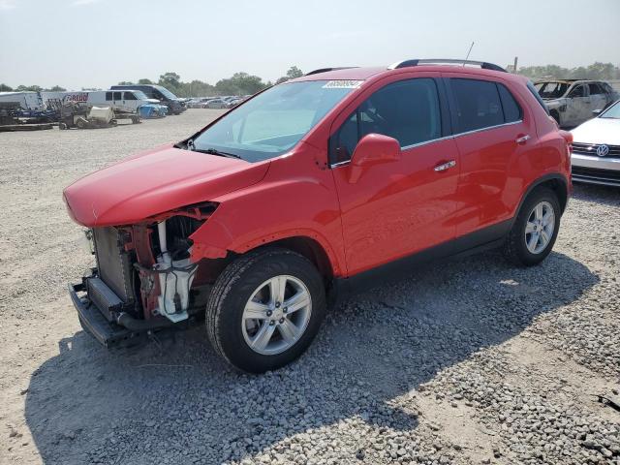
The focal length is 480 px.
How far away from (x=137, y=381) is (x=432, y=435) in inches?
76.3

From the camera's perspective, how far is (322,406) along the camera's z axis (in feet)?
9.45

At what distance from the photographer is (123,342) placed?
2957 millimetres

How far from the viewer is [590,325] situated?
148 inches

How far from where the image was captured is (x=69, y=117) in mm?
26109

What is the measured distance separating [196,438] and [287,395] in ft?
1.97

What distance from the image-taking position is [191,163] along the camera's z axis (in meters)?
3.32

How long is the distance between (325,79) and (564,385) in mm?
2795

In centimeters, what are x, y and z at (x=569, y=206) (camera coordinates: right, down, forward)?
(395, -39, 725)

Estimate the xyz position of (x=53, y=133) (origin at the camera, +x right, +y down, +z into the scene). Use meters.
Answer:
(-12.61, -4.89, 23.41)

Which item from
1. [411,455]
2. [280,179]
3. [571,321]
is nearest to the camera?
[411,455]

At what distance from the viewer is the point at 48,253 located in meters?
5.54

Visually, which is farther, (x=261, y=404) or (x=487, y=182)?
(x=487, y=182)

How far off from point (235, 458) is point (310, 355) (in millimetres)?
1029

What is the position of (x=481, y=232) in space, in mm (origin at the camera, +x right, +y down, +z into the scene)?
(1517, -4, 4195)

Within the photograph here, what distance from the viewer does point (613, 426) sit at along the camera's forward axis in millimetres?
2674

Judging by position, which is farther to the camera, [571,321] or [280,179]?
[571,321]

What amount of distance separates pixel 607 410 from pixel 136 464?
2.71 metres

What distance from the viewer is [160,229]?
9.70 feet

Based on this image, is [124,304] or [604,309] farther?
[604,309]

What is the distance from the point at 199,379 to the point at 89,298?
3.33 ft

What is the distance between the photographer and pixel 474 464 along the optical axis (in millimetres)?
2453

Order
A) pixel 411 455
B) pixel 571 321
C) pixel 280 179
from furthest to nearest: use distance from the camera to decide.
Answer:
pixel 571 321 → pixel 280 179 → pixel 411 455
